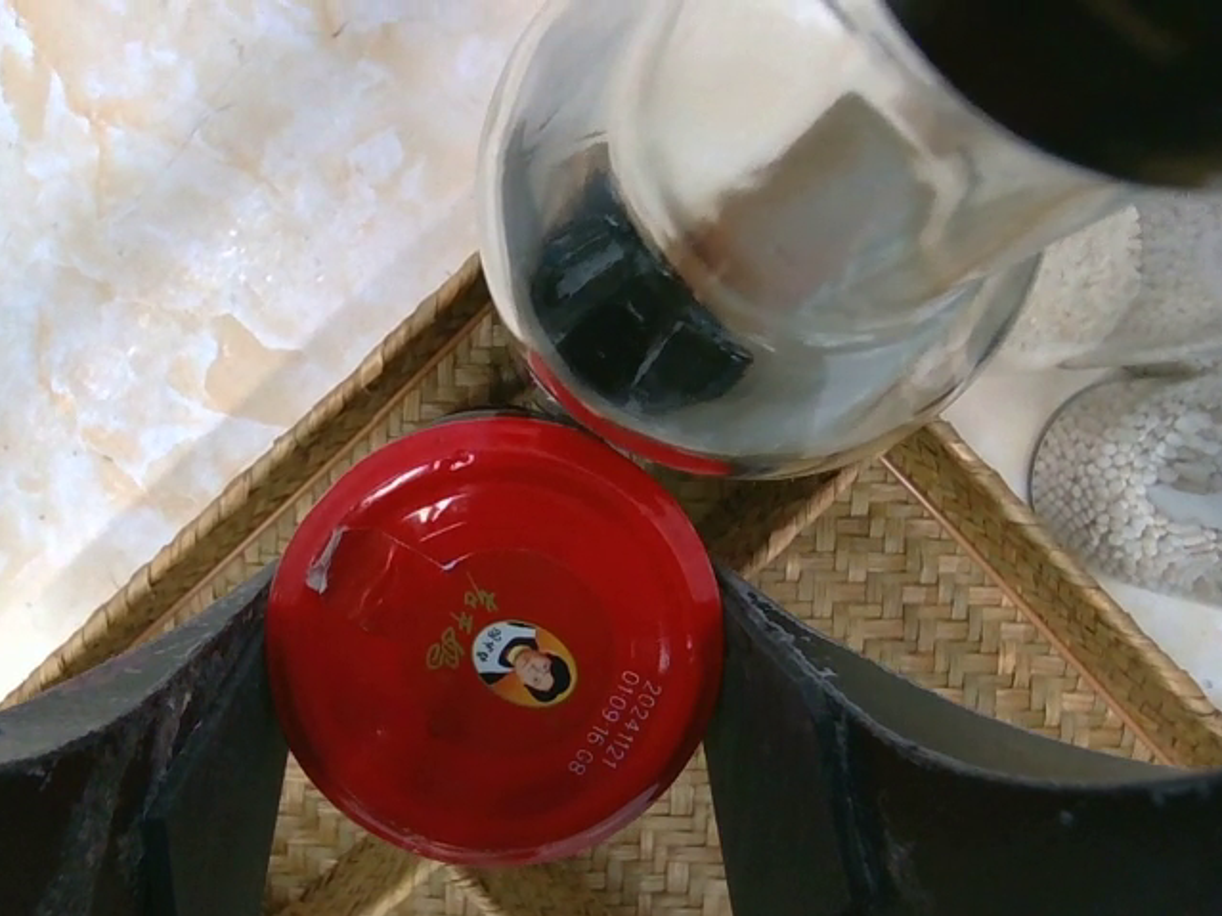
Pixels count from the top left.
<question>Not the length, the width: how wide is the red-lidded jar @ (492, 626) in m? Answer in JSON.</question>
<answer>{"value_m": 0.063}</answer>
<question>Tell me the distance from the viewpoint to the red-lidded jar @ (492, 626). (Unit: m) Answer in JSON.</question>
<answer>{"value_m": 0.115}</answer>
